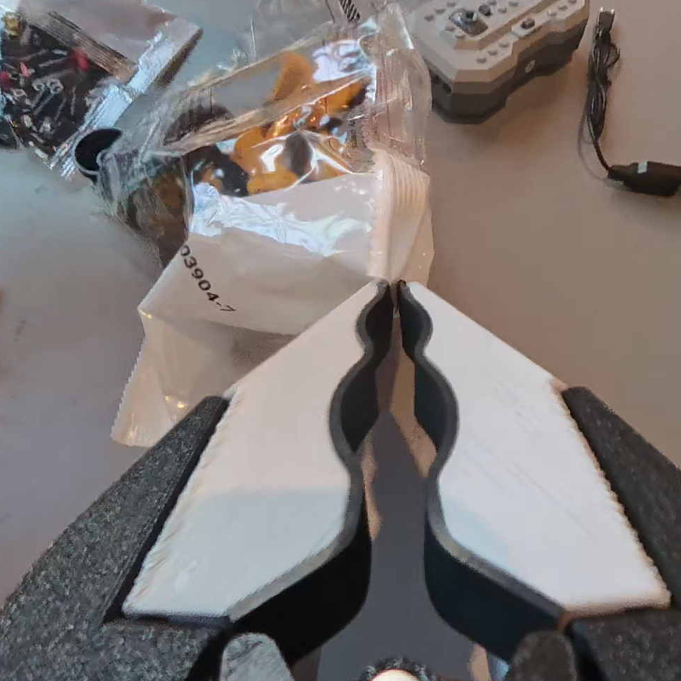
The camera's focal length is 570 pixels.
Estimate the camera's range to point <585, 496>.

2.9in

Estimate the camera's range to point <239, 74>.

7.6in

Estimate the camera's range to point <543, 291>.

10.5in

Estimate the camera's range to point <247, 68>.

7.8in

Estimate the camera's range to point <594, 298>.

10.3in

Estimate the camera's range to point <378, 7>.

8.8in

